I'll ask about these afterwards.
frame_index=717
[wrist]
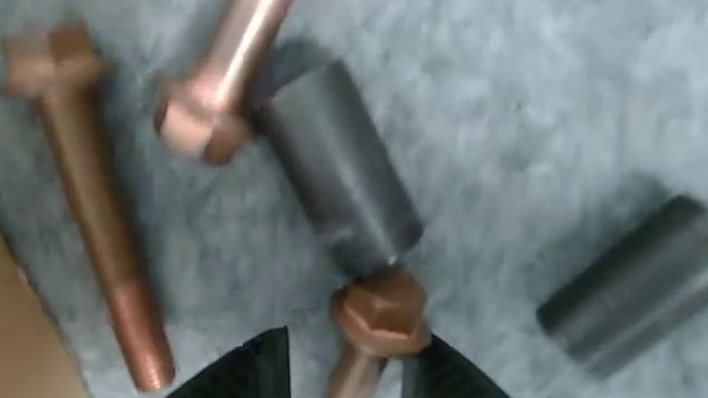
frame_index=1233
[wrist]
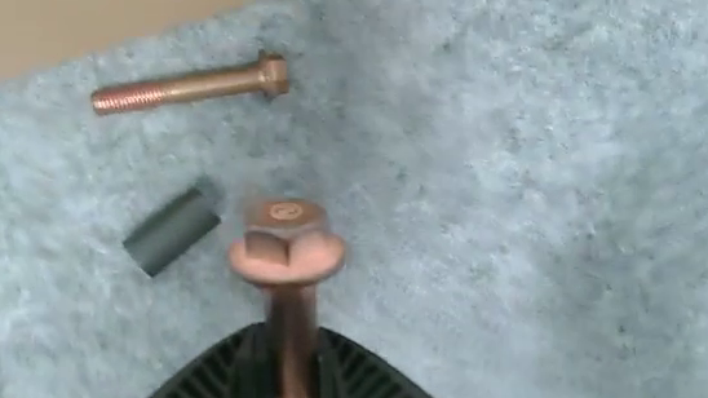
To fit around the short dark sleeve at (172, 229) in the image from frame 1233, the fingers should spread 18 millimeters.
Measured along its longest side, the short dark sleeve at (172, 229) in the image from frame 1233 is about 35 millimeters.
